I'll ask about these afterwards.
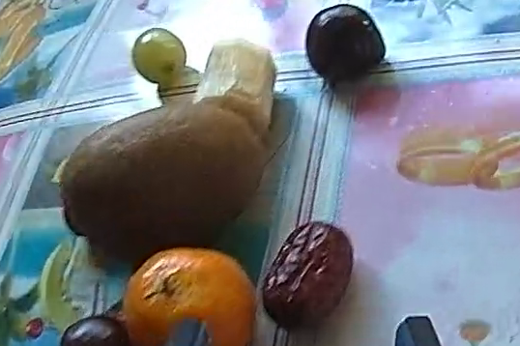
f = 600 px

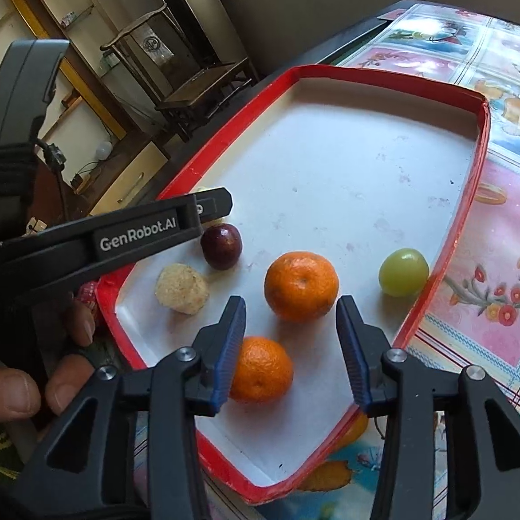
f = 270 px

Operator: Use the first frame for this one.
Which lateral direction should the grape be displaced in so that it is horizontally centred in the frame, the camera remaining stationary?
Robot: Right.
